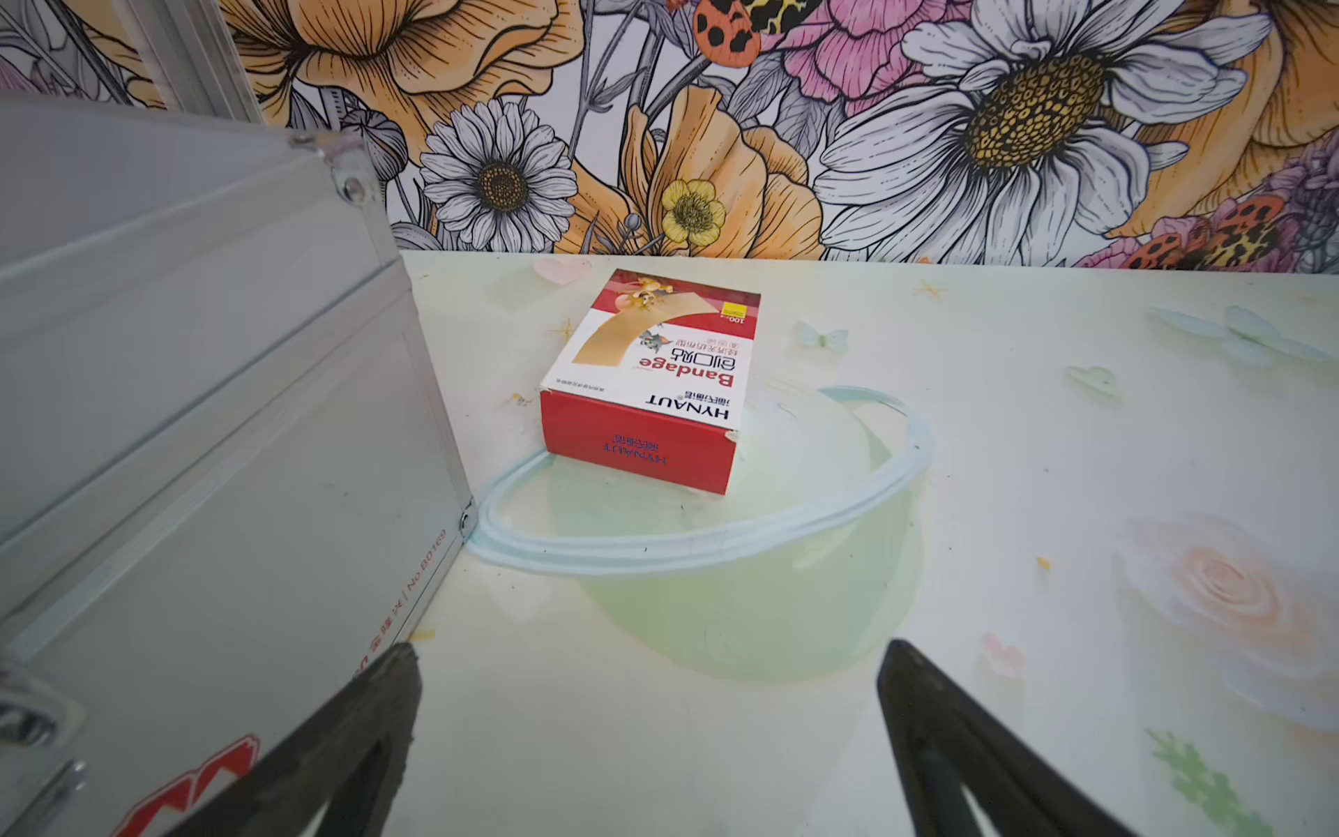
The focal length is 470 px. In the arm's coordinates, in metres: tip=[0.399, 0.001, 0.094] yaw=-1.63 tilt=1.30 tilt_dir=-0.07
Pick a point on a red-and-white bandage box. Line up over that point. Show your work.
Red-and-white bandage box: pixel (653, 377)
Where the gripper would land: (640, 785)
Error right in the image: about 0.001 m
Error up in the image: about 0.154 m
Image right, in the arm's axes = (cos(yaw), sin(yaw)) = (cos(-1.63), sin(-1.63)) = (-0.059, -0.998)
Image up, in the arm's axes = (-sin(yaw), cos(yaw)) = (0.998, -0.059)
Move = error right * image right + error up * image up = 0.001 * (-0.059, -0.998) + 0.154 * (0.998, -0.059) = (0.154, -0.010) m
New position = tip + move = (0.399, 0.001) + (0.154, -0.010) = (0.553, -0.009) m
Length of the move = sqrt(0.154^2 + (-0.010)^2) = 0.154 m
Lined up already (within 0.02 m)? 0.154 >= 0.02, so no
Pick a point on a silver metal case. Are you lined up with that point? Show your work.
Silver metal case: pixel (203, 405)
Where the gripper would land: (640, 785)
Error right in the image: about -0.097 m
Error up in the image: about 0.036 m
Image right, in the arm's axes = (cos(yaw), sin(yaw)) = (cos(-1.63), sin(-1.63)) = (-0.059, -0.998)
Image up, in the arm's axes = (-sin(yaw), cos(yaw)) = (0.998, -0.059)
Move = error right * image right + error up * image up = -0.097 * (-0.059, -0.998) + 0.036 * (0.998, -0.059) = (0.042, 0.095) m
New position = tip + move = (0.399, 0.001) + (0.042, 0.095) = (0.441, 0.096) m
Length of the move = sqrt(0.042^2 + 0.095^2) = 0.104 m
Lined up (within 0.02 m)? 0.104 >= 0.02, so no
